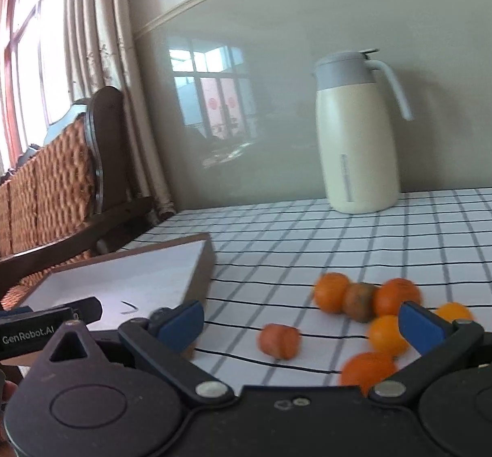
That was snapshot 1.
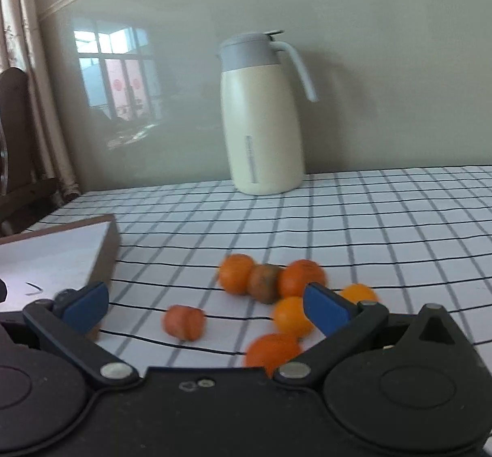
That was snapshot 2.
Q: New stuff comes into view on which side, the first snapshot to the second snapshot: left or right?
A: right
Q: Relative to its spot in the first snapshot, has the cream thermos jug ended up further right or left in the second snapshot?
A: left
